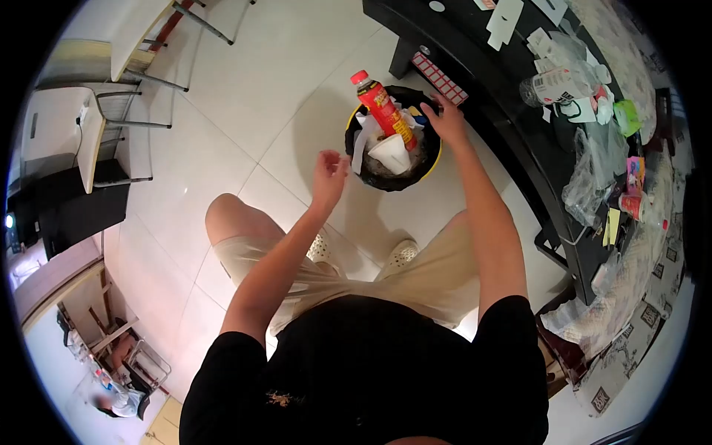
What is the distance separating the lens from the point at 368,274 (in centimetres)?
87.9

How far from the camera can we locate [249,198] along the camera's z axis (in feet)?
2.787

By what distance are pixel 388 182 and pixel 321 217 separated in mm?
205

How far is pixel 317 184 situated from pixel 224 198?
0.237 m

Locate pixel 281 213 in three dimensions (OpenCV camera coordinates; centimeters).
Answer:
(-27.0, -6.1, 84.4)

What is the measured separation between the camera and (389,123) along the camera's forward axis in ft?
1.566

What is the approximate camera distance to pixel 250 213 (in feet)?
1.634

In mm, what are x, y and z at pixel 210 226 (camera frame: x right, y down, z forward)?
(-331, -5, 459)

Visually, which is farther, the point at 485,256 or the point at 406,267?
the point at 406,267

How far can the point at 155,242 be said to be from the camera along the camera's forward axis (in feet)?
3.378

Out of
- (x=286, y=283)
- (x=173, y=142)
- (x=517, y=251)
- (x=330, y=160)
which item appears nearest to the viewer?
(x=517, y=251)

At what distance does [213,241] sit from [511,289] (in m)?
0.605

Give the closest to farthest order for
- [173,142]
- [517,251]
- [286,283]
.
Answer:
1. [517,251]
2. [286,283]
3. [173,142]

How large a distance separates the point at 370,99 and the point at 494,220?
35.4 cm

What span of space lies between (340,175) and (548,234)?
93.6 cm

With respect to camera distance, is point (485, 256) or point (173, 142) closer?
point (485, 256)

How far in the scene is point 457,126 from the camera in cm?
40.3

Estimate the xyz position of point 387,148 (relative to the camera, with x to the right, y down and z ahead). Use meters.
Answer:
(0.082, -0.189, 0.504)

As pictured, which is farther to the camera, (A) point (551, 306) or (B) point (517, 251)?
(A) point (551, 306)

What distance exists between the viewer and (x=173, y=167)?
836 mm

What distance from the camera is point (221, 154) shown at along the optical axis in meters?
0.809

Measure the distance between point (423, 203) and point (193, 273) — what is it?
1229 mm

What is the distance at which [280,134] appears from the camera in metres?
0.778
